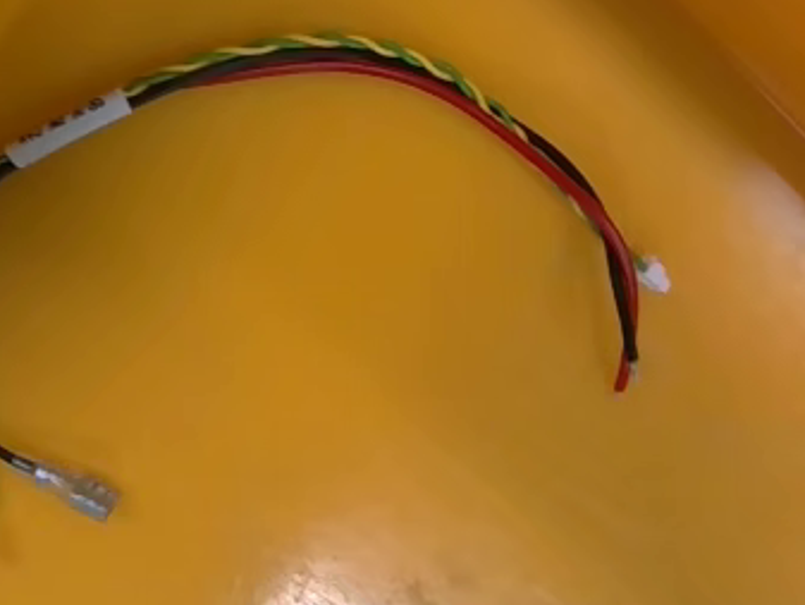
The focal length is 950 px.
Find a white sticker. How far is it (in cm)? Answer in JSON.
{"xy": [94, 115], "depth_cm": 15.7}
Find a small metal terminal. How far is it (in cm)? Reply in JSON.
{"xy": [96, 498], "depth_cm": 18.7}
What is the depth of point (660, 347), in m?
0.164
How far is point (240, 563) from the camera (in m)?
0.191
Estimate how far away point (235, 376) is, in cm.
17.5
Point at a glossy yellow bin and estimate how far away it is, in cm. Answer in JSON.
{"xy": [357, 424], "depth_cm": 17.6}
